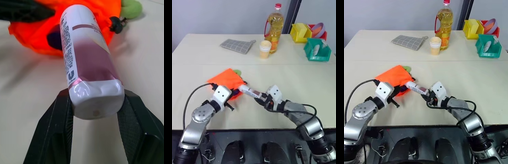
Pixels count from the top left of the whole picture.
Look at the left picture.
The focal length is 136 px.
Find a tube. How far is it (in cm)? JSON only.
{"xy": [85, 65], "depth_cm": 8.0}
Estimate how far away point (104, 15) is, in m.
0.15
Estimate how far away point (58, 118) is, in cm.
6.3
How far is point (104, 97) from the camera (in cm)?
7.1
